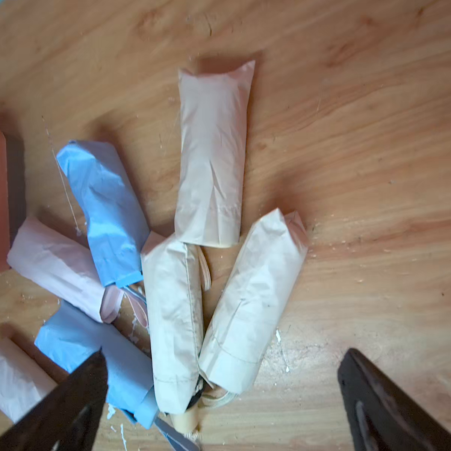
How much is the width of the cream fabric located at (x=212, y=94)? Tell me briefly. To grasp the cream fabric located at (x=212, y=94), the gripper must open about 63mm.
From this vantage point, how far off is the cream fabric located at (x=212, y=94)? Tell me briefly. The range from the camera to the cream fabric located at (x=212, y=94) is 239mm.
